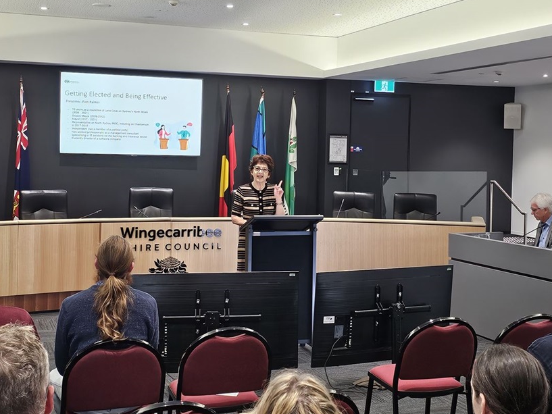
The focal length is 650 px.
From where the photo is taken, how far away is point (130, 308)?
3.12m

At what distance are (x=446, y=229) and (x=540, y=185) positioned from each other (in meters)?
3.82

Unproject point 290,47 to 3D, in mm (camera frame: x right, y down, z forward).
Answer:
(227, -2441, 9840)

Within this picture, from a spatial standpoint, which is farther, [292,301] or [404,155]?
[404,155]

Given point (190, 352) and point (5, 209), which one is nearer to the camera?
point (190, 352)

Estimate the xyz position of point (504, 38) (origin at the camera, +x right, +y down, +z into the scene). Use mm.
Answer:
(2324, -1719, 6460)

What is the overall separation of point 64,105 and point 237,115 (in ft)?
8.15

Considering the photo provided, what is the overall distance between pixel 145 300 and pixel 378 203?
529cm

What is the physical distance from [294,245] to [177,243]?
2.35 meters

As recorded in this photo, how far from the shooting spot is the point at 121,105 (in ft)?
30.3

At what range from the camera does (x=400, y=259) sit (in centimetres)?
730

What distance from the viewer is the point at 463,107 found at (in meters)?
10.6

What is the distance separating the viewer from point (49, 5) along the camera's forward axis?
8.05 metres

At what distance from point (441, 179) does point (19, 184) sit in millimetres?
5520

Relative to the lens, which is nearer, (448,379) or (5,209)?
(448,379)

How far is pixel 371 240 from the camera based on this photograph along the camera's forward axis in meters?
7.22

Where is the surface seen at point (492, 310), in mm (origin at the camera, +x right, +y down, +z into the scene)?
(1956, 934, 5855)

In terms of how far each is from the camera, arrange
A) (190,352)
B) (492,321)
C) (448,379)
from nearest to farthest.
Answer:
(190,352) < (448,379) < (492,321)

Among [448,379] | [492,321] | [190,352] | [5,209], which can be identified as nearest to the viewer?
[190,352]

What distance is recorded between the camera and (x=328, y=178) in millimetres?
9967

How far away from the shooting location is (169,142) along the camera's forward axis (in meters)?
9.52

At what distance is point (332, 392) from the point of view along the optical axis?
7.28ft

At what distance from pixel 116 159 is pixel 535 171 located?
21.6ft
